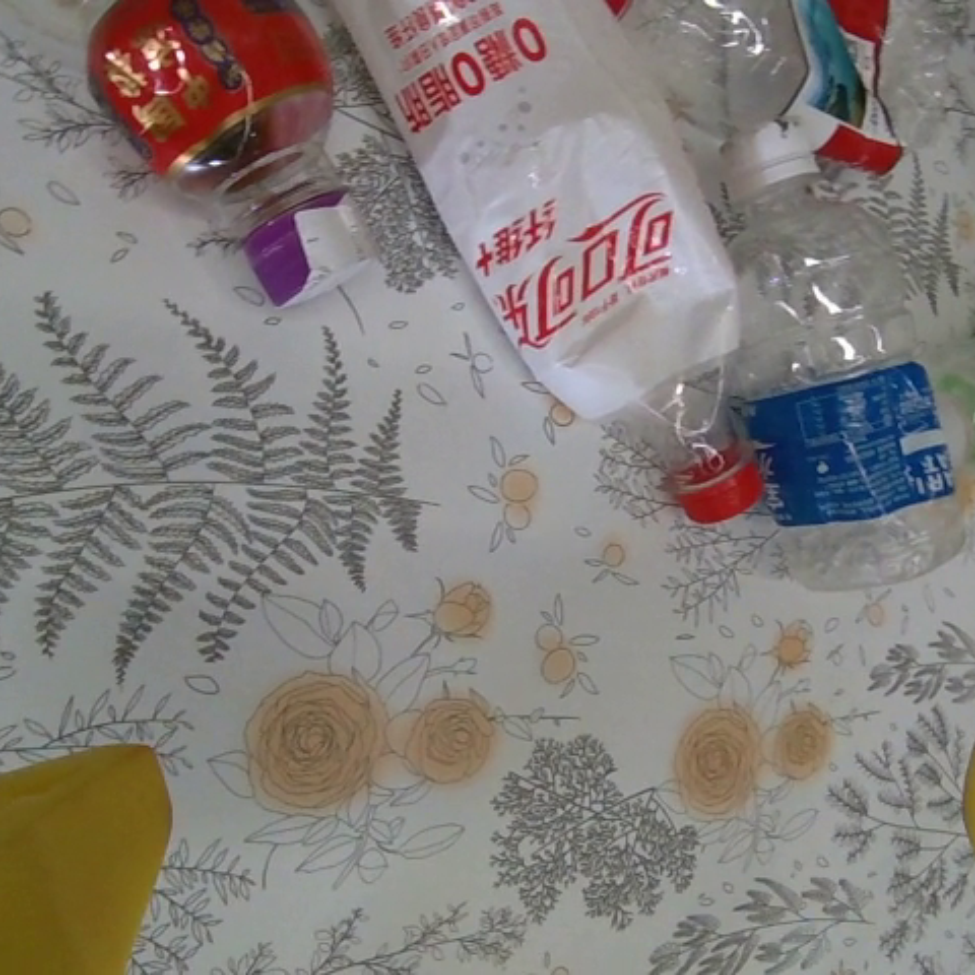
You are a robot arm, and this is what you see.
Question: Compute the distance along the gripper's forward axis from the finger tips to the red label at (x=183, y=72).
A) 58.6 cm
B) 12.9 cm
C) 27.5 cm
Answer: B

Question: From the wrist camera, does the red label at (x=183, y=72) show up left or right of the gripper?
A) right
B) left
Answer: B

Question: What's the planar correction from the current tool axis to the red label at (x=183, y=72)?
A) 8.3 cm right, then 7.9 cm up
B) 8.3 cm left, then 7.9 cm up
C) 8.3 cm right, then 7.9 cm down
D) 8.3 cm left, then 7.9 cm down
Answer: B

